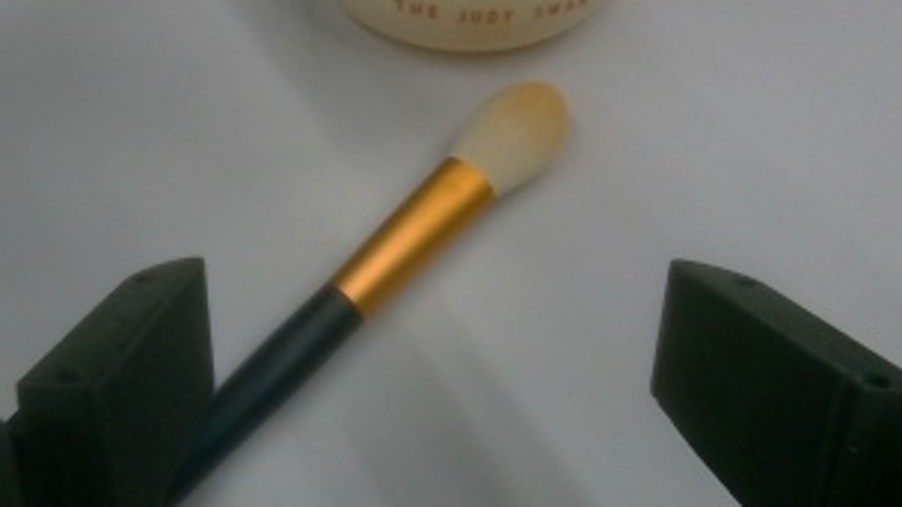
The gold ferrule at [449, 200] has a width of 1.3 cm.
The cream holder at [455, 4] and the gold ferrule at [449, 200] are 5.4 cm apart.
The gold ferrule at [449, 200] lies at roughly 15.2 cm from the camera.
